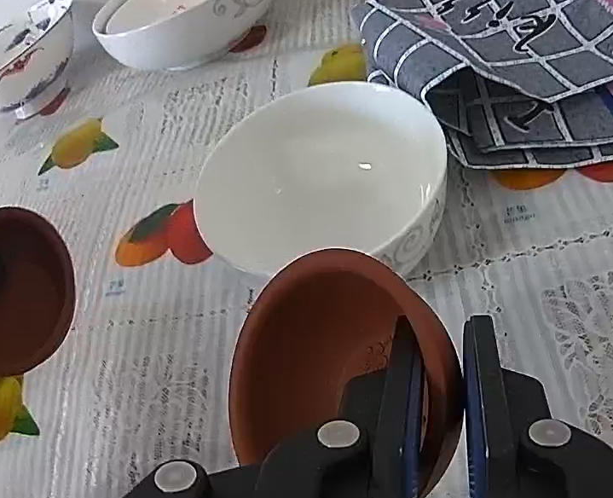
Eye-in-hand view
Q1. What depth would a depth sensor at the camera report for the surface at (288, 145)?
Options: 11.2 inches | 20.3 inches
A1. 11.2 inches

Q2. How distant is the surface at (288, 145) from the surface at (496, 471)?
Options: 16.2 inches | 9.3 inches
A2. 9.3 inches

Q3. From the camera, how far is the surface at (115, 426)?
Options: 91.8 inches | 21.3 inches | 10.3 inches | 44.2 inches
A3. 10.3 inches

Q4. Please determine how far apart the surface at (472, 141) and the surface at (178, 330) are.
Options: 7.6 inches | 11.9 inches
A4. 7.6 inches

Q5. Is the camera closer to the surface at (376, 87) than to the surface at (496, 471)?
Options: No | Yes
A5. No

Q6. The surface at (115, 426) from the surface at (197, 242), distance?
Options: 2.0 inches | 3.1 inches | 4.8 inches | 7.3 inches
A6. 4.8 inches

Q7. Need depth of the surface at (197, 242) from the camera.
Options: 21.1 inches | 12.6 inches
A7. 12.6 inches

